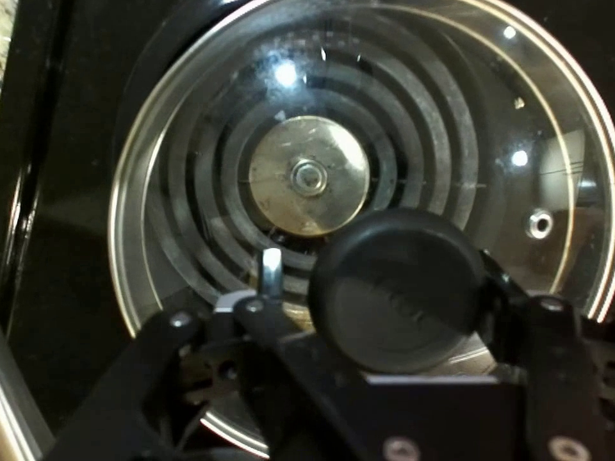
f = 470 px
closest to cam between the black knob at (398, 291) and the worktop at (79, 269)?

The black knob is closest.

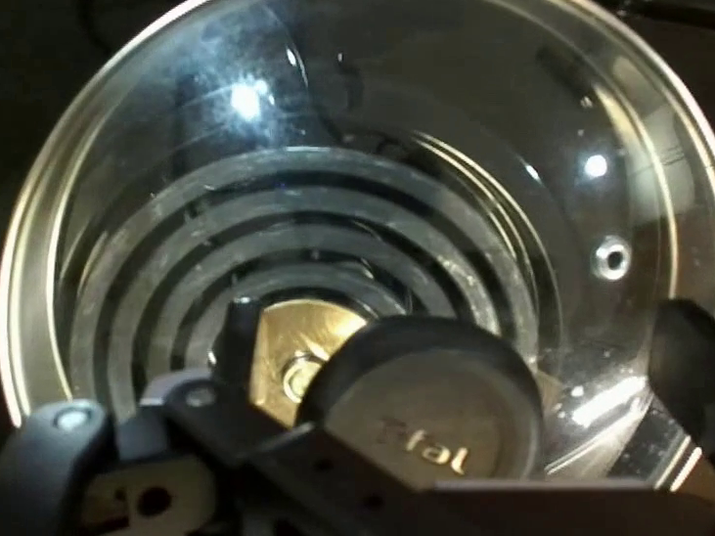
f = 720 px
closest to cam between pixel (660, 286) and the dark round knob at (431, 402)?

The dark round knob at (431, 402) is closest.

